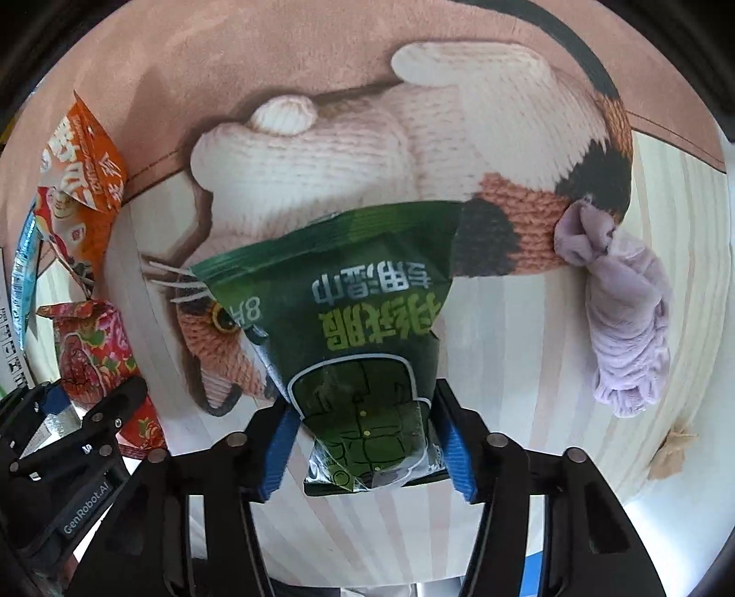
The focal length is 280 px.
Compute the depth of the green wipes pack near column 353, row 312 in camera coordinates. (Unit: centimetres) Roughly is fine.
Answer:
8 cm
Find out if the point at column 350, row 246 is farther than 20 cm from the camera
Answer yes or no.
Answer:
no
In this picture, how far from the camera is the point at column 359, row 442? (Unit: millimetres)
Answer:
90 mm
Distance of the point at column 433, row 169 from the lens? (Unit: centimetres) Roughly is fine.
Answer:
10 cm
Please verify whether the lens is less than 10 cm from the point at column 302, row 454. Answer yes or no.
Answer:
no
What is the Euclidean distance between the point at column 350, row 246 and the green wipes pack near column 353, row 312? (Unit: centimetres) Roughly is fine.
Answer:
2 cm
